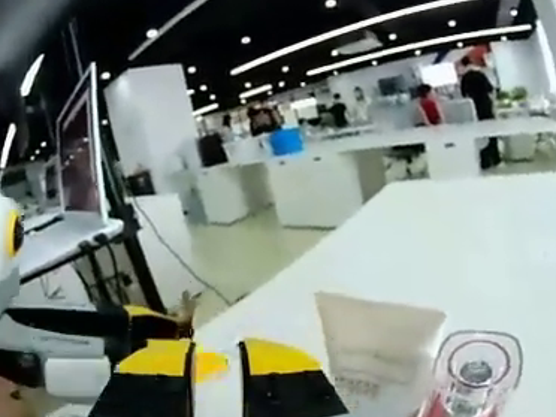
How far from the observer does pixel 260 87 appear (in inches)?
195.66

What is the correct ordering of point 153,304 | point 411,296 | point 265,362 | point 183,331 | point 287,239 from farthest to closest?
point 287,239, point 153,304, point 411,296, point 183,331, point 265,362

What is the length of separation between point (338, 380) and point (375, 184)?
128.90 inches

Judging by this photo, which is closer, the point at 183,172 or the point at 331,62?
the point at 183,172

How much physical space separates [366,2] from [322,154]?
2777mm

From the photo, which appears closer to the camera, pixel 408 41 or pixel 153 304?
pixel 153 304

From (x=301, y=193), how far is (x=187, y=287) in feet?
4.602

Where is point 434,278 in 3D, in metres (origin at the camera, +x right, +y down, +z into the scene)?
(0.249, 0.108, 0.446)

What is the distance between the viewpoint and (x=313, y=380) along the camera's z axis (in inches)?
3.18

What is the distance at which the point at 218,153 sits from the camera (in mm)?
3798

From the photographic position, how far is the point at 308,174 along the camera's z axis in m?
2.877

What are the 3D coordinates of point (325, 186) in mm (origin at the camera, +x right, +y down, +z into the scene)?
(428, -200, 2831)

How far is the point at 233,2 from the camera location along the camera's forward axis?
323.5 cm

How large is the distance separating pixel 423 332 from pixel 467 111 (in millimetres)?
3554

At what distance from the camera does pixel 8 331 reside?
0.096m

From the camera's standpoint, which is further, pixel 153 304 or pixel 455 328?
pixel 153 304

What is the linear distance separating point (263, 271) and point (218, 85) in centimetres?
351.6

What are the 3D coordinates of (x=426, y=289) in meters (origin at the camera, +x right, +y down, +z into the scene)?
(0.226, 0.118, 0.425)

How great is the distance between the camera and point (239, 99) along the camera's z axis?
4.893 m

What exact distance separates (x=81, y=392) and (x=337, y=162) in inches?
106.64

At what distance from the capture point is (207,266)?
2.661 meters

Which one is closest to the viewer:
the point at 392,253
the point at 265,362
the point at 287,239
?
the point at 265,362

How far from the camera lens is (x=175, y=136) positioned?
14.073 feet
